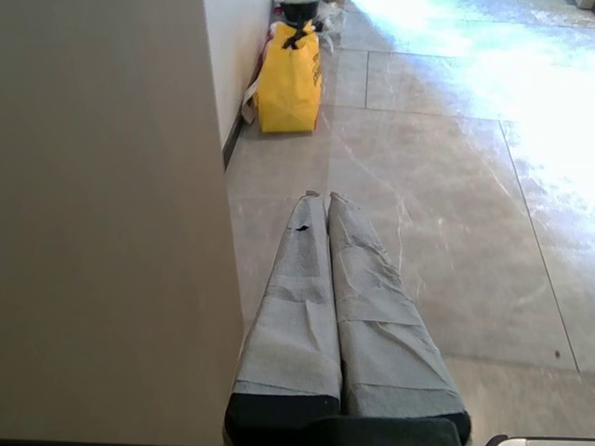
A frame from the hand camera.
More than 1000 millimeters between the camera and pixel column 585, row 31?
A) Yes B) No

A)

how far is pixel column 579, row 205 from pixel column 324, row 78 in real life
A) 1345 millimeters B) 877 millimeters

B)

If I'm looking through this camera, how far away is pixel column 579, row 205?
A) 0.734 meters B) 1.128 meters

B)

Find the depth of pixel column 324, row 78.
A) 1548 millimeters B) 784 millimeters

A)

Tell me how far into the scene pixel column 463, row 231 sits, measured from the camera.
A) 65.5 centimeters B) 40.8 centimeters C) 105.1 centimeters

C)

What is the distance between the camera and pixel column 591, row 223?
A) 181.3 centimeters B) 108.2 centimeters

B)

